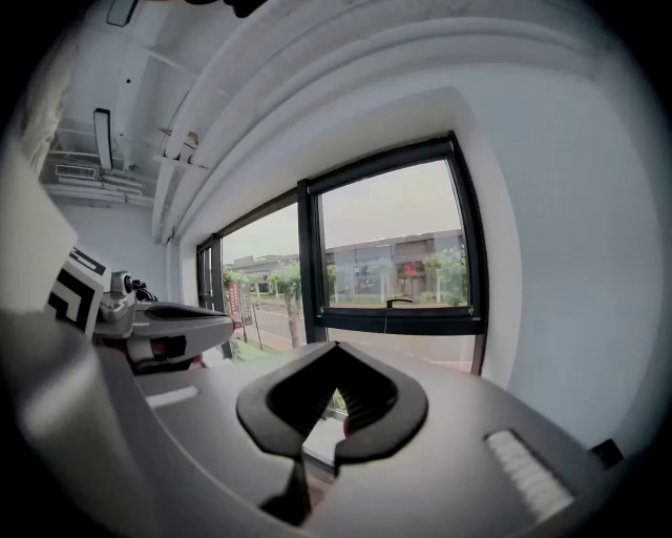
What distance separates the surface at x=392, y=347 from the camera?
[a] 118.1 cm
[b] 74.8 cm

b

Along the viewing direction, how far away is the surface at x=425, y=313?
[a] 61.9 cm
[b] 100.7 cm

a

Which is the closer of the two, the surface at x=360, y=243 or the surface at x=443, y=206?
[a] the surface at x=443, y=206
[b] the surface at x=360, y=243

a

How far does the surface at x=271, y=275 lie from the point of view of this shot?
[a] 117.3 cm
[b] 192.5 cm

a

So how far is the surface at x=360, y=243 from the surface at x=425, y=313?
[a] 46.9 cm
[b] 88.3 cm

a

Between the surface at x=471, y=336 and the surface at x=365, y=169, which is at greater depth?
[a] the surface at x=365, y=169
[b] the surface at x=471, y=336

a

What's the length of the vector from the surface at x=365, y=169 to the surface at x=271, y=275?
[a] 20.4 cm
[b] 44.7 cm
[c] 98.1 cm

c

